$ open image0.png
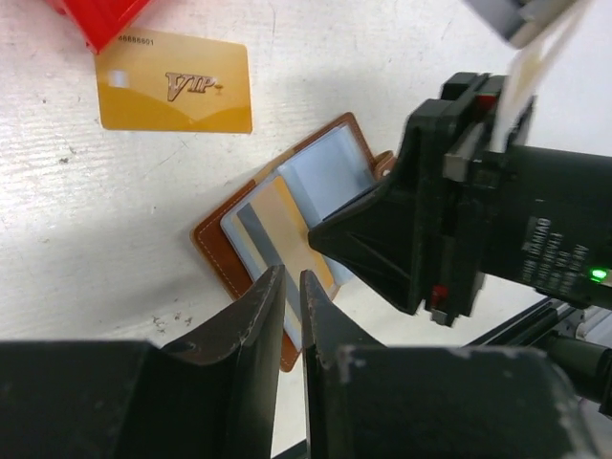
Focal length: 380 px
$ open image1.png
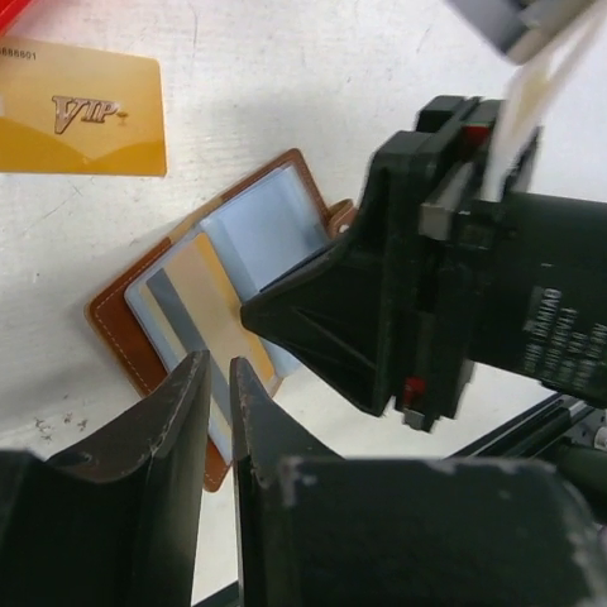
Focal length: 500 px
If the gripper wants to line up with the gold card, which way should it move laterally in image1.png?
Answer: left
